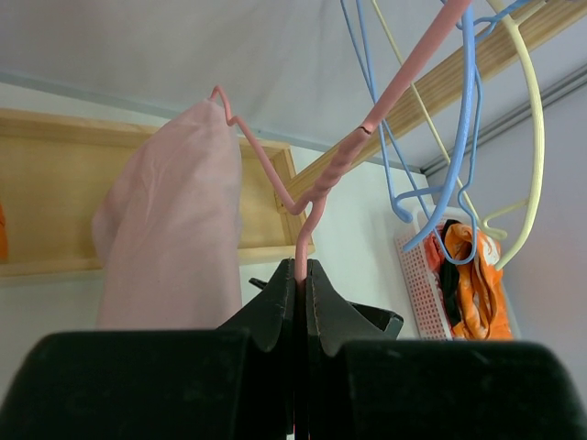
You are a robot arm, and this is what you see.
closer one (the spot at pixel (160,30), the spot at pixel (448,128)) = The spot at pixel (160,30)
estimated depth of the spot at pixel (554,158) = 82.8 cm
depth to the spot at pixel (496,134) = 93.7 cm
